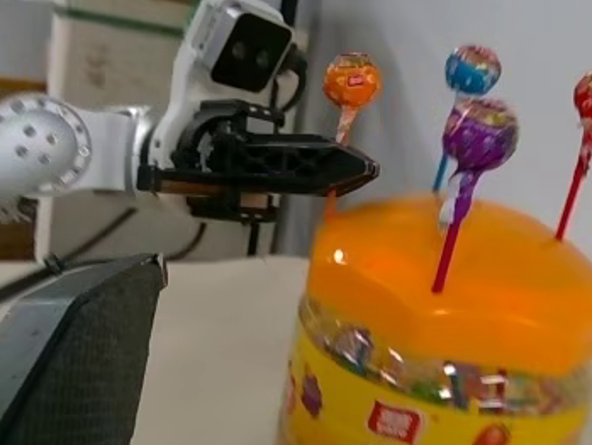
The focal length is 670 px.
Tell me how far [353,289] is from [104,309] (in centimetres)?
19.0

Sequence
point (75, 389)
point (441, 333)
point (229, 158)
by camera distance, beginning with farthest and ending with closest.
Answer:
point (229, 158), point (441, 333), point (75, 389)

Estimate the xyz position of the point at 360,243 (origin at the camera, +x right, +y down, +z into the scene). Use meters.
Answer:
(0.027, 0.009, 0.278)

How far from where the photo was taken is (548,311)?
247mm

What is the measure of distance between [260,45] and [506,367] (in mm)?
206

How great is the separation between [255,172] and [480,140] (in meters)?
0.143

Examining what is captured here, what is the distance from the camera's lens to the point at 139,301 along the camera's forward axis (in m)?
0.094

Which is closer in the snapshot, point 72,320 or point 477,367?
point 72,320

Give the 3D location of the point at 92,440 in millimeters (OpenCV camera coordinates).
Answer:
(-23, 25, 78)

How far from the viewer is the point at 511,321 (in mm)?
243

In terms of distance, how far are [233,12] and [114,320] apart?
0.277 metres

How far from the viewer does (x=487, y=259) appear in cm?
26.2

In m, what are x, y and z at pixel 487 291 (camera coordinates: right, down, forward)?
(0.072, 0.026, 0.248)

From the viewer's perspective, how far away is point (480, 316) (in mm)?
243

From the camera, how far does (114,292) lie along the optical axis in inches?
3.39

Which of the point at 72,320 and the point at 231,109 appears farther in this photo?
the point at 231,109

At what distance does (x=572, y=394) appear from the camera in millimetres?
259

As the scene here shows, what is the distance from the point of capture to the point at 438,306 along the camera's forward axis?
0.246 m

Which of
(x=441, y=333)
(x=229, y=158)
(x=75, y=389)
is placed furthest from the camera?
(x=229, y=158)

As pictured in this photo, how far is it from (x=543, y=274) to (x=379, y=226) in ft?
0.234

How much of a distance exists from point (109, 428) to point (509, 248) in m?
0.219

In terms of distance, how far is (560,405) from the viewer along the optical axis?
25.8 centimetres

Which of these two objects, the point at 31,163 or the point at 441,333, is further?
the point at 31,163
